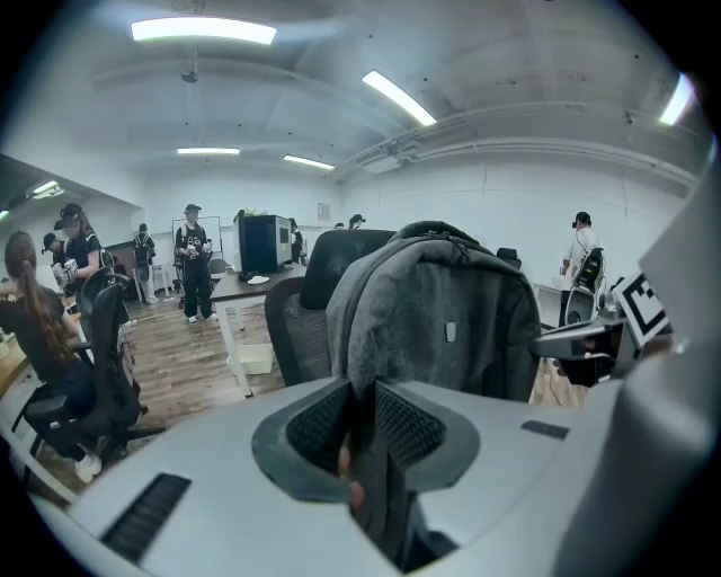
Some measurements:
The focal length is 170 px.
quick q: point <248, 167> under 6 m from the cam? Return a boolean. true
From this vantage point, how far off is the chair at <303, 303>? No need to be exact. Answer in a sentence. The depth is 0.3 m.
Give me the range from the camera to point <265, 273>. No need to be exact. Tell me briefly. Maybe 1.3 m.
